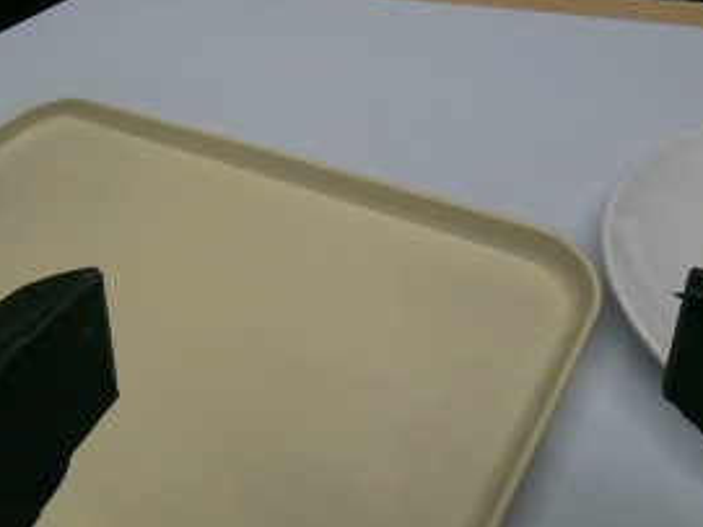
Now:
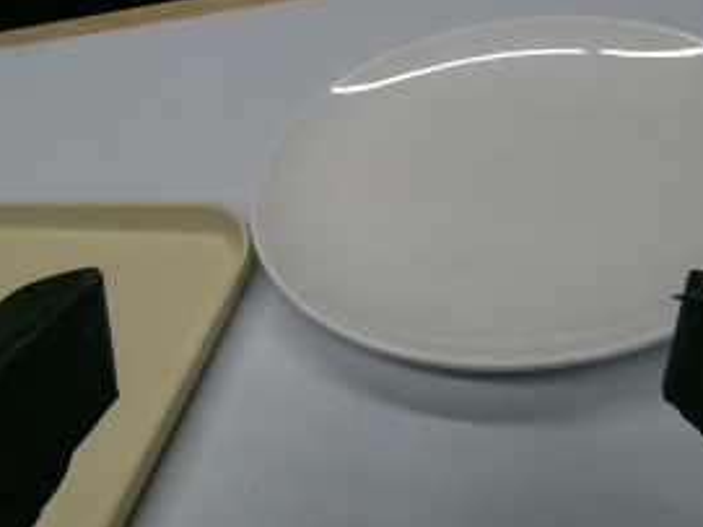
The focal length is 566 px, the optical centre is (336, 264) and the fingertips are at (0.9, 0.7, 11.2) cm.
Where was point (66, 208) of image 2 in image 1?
[357, 182]
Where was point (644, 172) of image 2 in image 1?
out of view
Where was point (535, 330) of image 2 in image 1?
out of view
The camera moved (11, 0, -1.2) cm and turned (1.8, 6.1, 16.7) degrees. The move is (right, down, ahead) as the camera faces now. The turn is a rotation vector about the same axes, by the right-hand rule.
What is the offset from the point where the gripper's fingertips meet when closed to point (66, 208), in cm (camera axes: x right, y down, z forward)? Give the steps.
Match in image 1: (357, 182)
Lens distortion: small
Without the rotation = (357, 182) rotated by (-1.8, -6.1, -16.7) degrees = (276, 206)
Disparity in x = 276 - 66 = 210 px
Pixels from centre = 276 - 336 = -60 px
Depth = (focal length * move right - pixels from centre * move ahead) / disparity = (566 * 11 - (-60) * (-1.2)) / 210 = (6226 - 72) / 210 = 6154 / 210 = 29.3 cm
Right of the camera = (x - centre x) * depth / focal length = (66 - 336) * 29.3 / 566 = -14.0 cm
Down from the camera = (y - centre y) * depth / focal length = (208 - 264) * 29.3 / 566 = -2.9 cm
Offset = (right, down, depth) - fingertips = (-14.0, -2.9, 29.3) - (0.9, 0.7, 11.2) = (-14.9, -3.6, 18.1) cm
If I closed now, would that point be between the fingertips? no
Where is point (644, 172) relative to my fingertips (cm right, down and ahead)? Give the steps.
Match in image 1: out of view, so can't triangulate
Depth: about 21.0 cm
Right of the camera = (x - centre x) * depth / focal length = (644 - 336) * 21.0 / 566 = 11.4 cm
Down from the camera = (y - centre y) * depth / focal length = (172 - 264) * 21.0 / 566 = -3.4 cm
Offset = (right, down, depth) - fingertips = (11.4, -3.4, 21.0) - (0.9, 0.7, 11.2) = (10.5, -4.1, 9.8) cm
If I closed now, would that point be between the fingertips? no
